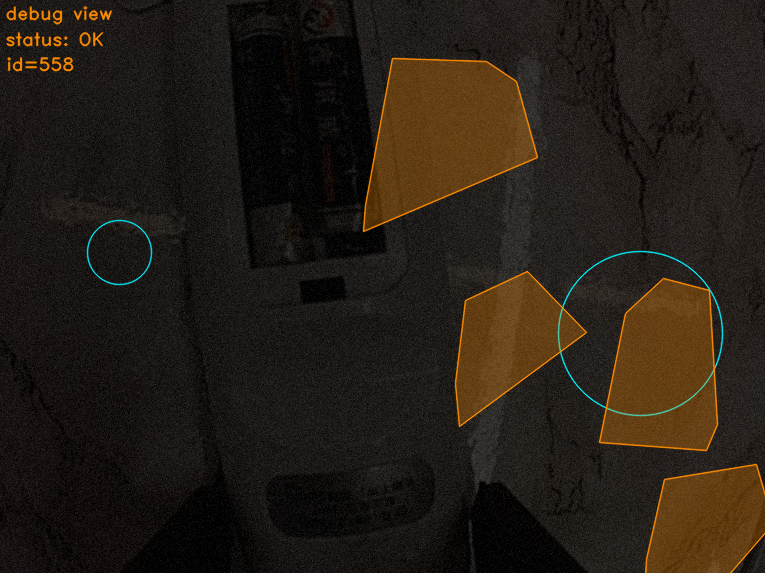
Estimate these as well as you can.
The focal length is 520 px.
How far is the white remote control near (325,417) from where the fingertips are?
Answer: Approximately 31 millimetres.
